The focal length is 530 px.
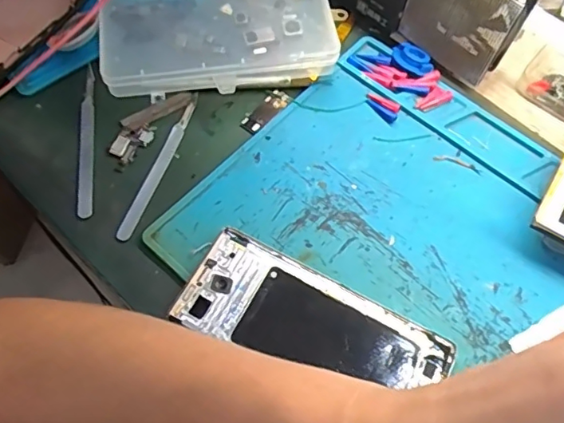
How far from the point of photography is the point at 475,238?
36.2 centimetres

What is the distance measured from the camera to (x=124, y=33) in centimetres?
40.6

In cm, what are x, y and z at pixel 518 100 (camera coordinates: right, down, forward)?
(18.8, -8.8, 42.3)

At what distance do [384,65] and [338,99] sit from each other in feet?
0.163

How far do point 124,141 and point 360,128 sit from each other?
6.78 inches

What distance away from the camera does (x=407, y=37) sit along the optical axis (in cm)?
42.7

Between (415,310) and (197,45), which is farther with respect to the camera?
(197,45)

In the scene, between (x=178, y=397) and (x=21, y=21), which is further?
(x=21, y=21)

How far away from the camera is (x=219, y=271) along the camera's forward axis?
13.19 inches

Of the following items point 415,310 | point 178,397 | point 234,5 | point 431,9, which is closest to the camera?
point 178,397

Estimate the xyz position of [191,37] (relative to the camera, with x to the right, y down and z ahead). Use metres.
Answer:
(-0.070, -0.133, 0.409)

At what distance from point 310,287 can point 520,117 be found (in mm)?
220

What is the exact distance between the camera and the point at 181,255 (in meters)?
0.347

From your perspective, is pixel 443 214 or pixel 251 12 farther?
pixel 251 12

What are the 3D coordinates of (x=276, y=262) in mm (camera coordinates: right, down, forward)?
(-4, 33, 341)

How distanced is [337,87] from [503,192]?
146mm

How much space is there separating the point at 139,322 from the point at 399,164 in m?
0.222

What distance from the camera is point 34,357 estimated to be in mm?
238

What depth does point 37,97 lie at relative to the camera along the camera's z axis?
40.1 centimetres

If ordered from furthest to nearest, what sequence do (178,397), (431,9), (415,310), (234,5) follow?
(234,5) > (431,9) > (415,310) > (178,397)

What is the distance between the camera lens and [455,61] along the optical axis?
1.382ft

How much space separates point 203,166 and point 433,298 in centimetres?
18.1

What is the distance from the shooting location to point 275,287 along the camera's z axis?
331 millimetres
